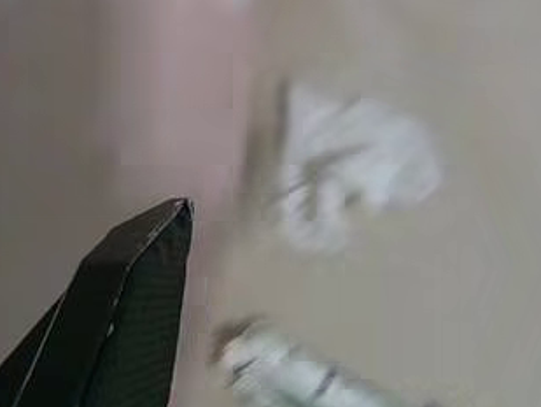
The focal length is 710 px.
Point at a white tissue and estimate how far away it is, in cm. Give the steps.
Location: (351, 153)
Opposite edges: (280, 165), (438, 184)
Span in the image = √((438 - 280)² + (184 - 165)²) = 159 px
Real span ≈ 6.7 cm
Depth = focal length · real span / span in the image = 710 · 6.7 / 159 = 29.9 cm
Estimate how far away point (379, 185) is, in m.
0.286
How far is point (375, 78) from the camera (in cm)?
29.6
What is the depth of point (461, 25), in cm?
31.6
